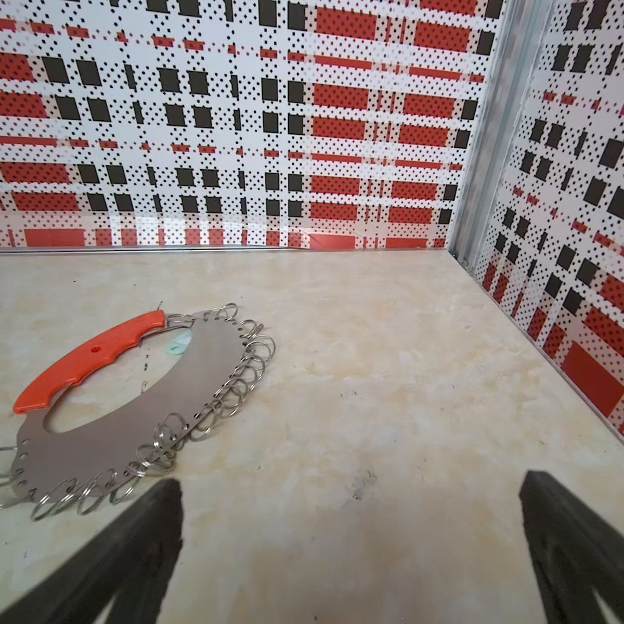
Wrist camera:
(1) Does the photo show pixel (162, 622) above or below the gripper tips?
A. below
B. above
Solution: A
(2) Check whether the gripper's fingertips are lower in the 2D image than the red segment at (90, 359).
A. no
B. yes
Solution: B
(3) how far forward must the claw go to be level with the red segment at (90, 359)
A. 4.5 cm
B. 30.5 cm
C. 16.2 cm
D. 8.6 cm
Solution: C
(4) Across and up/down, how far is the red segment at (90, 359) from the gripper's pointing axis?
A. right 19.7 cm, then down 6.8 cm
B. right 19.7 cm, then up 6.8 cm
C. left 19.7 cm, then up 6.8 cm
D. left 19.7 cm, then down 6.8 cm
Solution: D
